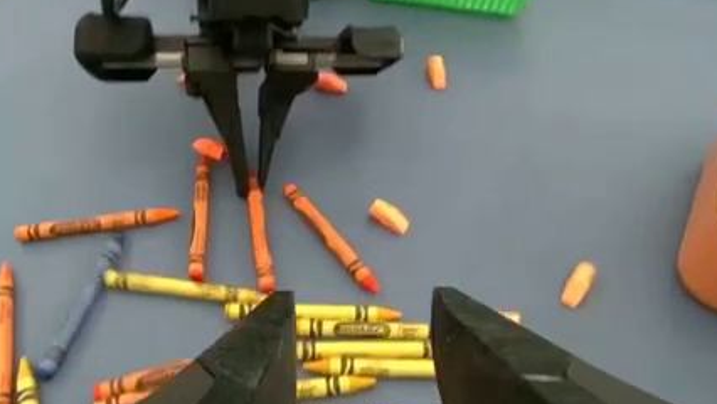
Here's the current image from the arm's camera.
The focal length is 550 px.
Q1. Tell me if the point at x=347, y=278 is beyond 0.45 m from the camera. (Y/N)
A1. N

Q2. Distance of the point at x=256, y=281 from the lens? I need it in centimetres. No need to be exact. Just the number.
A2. 30

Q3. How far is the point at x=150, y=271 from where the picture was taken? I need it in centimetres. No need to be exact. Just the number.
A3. 29

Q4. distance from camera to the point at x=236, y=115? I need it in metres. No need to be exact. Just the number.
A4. 0.31

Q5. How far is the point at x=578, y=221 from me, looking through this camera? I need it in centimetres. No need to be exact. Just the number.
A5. 35

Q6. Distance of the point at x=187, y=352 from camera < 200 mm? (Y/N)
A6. N

